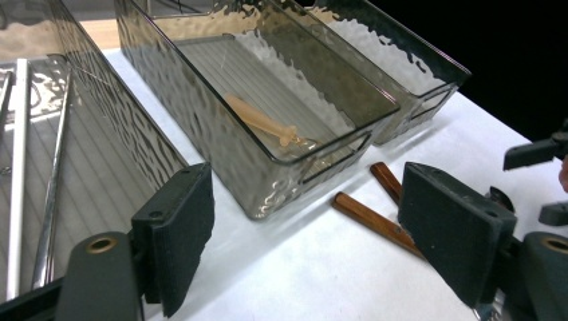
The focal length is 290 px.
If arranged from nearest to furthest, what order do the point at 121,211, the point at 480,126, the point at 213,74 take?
1. the point at 121,211
2. the point at 213,74
3. the point at 480,126

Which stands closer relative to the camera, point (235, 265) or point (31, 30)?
point (235, 265)

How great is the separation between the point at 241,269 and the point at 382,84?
0.226 metres

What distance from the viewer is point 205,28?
0.377 metres

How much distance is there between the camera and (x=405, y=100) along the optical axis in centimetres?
29.2

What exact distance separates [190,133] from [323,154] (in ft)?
0.403

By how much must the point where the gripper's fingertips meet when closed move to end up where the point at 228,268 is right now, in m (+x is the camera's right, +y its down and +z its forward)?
(-0.049, 0.069, 0.091)

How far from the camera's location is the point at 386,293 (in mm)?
225

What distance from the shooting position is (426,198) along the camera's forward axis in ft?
0.286

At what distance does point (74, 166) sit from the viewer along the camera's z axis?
21.6cm

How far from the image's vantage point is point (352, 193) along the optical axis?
0.282 metres

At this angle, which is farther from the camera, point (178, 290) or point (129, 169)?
point (129, 169)

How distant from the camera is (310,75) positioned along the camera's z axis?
0.329 meters

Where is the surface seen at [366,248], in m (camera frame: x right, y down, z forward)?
(0.071, 0.075, 0.247)

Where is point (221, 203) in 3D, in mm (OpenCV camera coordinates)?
(-49, 35, 234)

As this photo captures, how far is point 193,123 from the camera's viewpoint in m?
0.246

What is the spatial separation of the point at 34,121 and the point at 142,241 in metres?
0.239

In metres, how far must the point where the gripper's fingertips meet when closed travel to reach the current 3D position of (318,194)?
0.160

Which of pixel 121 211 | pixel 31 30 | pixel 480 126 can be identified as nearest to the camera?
pixel 121 211

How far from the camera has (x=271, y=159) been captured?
0.178 meters

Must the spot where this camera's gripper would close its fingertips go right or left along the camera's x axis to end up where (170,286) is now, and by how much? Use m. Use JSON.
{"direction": "left", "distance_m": 0.038}

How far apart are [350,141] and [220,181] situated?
0.113m

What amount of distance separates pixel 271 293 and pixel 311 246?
51mm

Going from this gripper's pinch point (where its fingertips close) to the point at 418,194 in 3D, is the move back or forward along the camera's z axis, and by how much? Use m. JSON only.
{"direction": "back", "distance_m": 0.022}

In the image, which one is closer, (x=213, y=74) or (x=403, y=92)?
(x=403, y=92)

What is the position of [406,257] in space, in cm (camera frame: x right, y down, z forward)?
(10.8, 8.5, 25.2)

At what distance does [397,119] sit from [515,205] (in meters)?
0.186
